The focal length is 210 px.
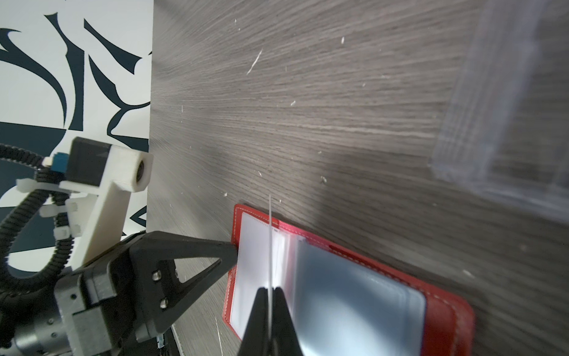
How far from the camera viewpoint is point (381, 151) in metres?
0.098

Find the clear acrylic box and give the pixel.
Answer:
(517,120)

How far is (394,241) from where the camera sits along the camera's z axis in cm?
9.4

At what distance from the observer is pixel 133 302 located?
143mm

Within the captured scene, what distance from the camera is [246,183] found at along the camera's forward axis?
17.8cm

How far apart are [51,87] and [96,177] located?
0.494m

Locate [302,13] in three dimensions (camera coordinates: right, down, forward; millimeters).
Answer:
(11, -97, 132)

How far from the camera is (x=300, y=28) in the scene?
133mm

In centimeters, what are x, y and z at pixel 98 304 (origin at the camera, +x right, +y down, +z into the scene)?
(-11.2, 7.1, 11.8)

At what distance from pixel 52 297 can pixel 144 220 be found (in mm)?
526

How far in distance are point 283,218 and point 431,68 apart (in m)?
0.107

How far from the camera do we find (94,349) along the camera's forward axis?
118 millimetres

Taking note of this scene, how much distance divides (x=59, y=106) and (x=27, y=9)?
169 mm

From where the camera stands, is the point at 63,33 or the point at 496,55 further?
the point at 63,33

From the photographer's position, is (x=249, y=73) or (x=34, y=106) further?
(x=34, y=106)

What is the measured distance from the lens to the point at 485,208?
7.3 centimetres

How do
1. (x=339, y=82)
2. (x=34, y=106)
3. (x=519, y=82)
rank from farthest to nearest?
(x=34, y=106)
(x=339, y=82)
(x=519, y=82)

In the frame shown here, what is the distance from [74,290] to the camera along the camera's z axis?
0.112m
